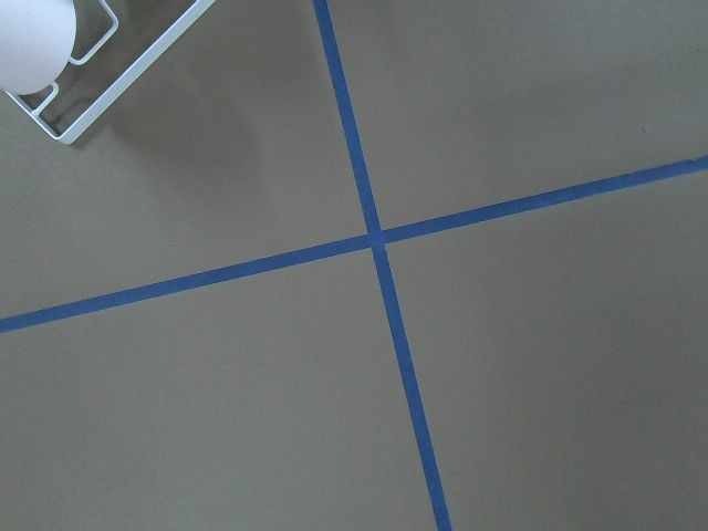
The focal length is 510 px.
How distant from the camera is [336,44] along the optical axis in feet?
1.207

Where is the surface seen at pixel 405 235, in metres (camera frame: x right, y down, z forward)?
(0.036, -0.024, 0.363)

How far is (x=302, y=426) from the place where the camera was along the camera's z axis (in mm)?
361

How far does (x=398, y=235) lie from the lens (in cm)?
36.3

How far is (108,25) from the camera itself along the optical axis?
0.367 metres

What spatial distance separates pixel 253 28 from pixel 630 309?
33.2cm

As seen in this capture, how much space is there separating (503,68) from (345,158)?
0.129 m

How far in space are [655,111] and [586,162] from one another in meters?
0.060

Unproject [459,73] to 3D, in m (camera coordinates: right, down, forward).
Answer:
(0.075, -0.138, 0.365)

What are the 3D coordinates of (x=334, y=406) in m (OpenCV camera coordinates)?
(-0.014, 0.097, 0.361)

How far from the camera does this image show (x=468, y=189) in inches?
14.27

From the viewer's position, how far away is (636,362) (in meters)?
0.356

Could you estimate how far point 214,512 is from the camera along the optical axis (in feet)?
1.183

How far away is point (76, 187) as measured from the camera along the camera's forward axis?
36.9 centimetres

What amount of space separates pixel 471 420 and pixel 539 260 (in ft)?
0.398

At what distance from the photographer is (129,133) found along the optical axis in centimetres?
36.9

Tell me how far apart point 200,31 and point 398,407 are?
30.3 cm

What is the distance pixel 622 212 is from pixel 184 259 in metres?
0.310
